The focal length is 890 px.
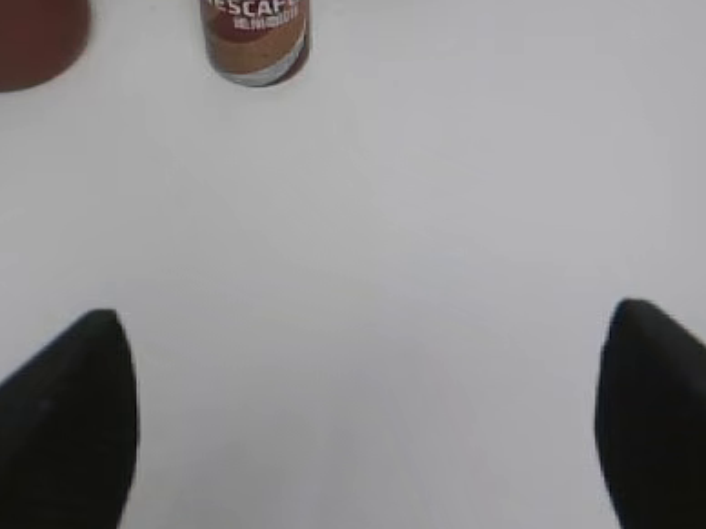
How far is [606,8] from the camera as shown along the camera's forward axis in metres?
0.507

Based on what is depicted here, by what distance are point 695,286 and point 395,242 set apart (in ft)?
0.458

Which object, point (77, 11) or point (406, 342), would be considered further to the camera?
point (77, 11)

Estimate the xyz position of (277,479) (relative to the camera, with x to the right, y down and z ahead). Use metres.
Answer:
(-0.030, 0.084, 0.363)

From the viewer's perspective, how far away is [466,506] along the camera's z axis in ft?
1.174

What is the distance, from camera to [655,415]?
0.335ft

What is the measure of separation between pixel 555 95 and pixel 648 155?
0.192ft

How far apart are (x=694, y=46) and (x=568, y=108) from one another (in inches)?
3.60

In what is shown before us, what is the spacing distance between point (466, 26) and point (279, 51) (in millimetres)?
114

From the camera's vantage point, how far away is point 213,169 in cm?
44.2

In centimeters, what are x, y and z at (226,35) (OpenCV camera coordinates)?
(-6.4, -11.6, 44.7)

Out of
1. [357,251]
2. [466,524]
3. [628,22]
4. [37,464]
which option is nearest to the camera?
[37,464]

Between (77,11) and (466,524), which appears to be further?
(77,11)

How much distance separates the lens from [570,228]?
1.397 feet

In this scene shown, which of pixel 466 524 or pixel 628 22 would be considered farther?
pixel 628 22

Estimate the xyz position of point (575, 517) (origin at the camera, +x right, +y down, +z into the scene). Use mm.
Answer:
(87, 98, 356)

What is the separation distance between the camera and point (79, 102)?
1.523 ft

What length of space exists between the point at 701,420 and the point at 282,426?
294mm

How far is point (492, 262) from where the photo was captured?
416 millimetres

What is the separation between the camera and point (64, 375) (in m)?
0.100

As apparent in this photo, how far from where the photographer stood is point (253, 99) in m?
0.467

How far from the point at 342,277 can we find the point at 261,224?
0.159 ft

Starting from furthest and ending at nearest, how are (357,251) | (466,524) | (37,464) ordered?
(357,251) → (466,524) → (37,464)
